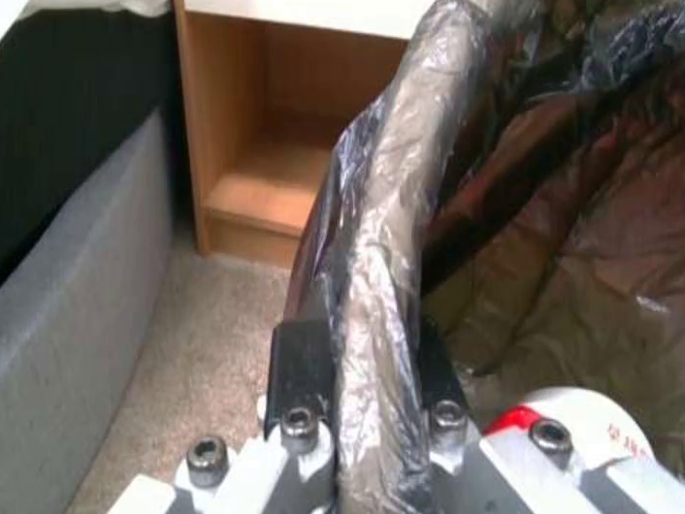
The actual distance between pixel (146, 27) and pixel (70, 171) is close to 162 millimetres.
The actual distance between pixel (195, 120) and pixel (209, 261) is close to 162 millimetres.
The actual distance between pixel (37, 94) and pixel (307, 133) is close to 502 millimetres.
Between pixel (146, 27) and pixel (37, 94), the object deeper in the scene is pixel (146, 27).
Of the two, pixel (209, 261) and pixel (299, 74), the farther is pixel (299, 74).
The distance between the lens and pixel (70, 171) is 462 millimetres.
